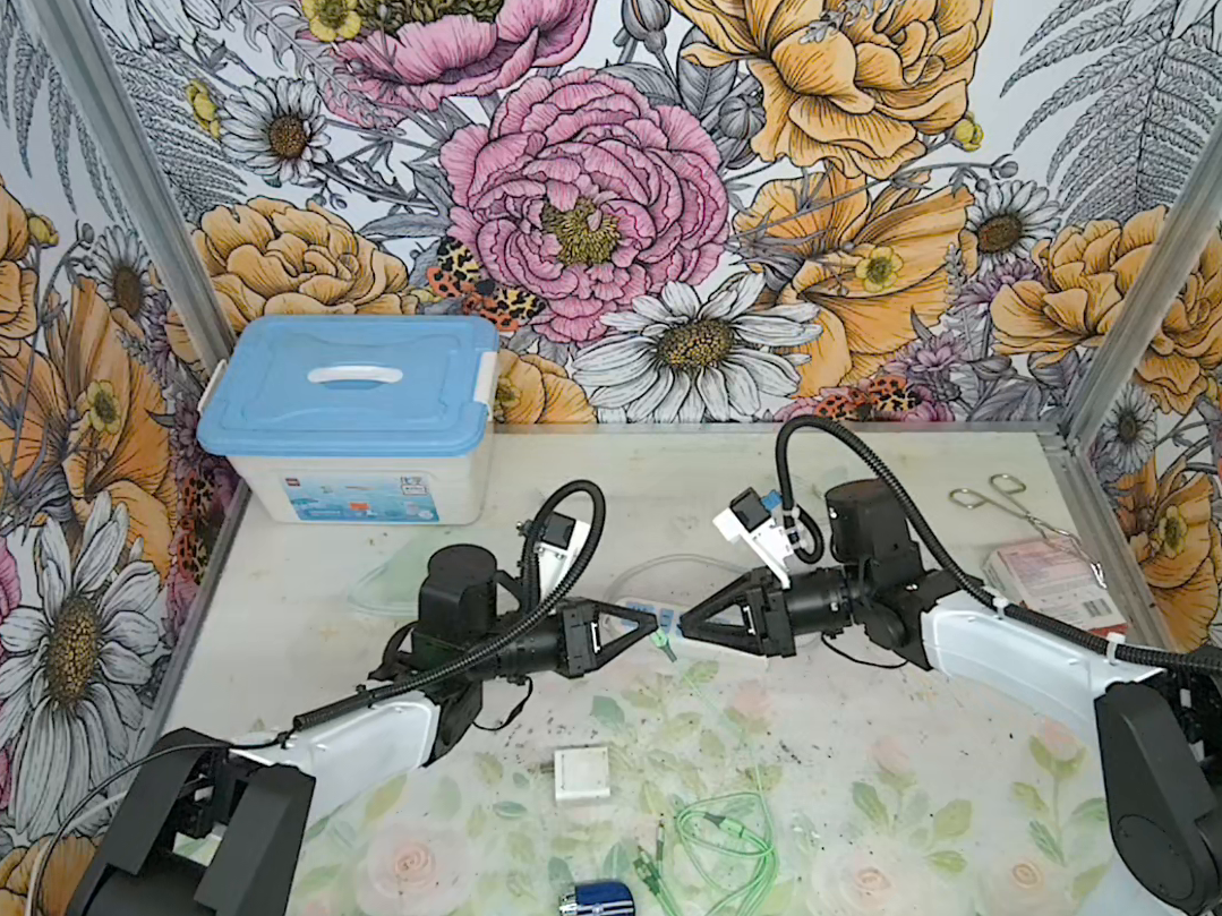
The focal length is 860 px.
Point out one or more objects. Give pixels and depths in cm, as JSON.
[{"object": "metal surgical scissors", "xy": [1002, 486], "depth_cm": 117.5}, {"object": "blue lid storage box", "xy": [325, 450], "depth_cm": 99.1}]
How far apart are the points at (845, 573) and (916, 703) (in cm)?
28.1
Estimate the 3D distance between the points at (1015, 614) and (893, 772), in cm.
36.2
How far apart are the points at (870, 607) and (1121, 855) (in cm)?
25.6
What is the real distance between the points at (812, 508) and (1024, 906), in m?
0.521
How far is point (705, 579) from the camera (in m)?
1.072
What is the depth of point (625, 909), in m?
0.808
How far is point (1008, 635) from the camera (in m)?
0.600
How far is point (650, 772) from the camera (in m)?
0.923
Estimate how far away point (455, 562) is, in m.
0.713
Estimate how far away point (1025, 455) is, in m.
1.231
